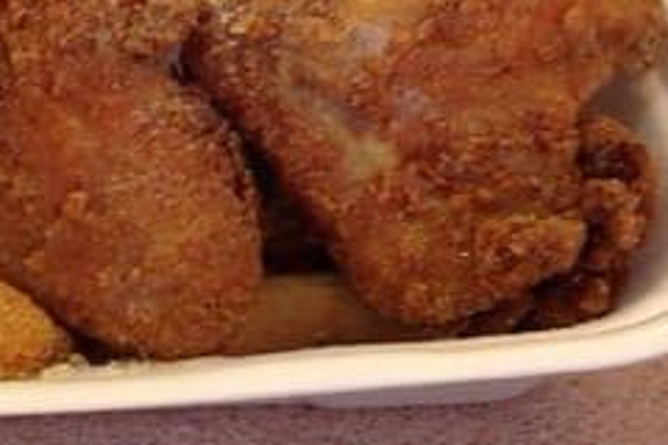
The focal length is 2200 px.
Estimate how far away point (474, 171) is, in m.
0.39
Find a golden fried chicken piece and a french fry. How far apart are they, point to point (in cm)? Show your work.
Golden fried chicken piece: pixel (51, 115), depth ~ 38.2 cm
French fry: pixel (310, 318), depth ~ 39.2 cm
Offset across the image ~ 5.9 cm
Depth offset = 39.2 - 38.2 = 1.0 cm
Straight-line distance = sqrt(offset across the image**2 + depth offset**2) = sqrt(5.9**2 + 1.0**2) = 6.0 cm
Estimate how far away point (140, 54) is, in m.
0.38
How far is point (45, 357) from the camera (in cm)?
37.9
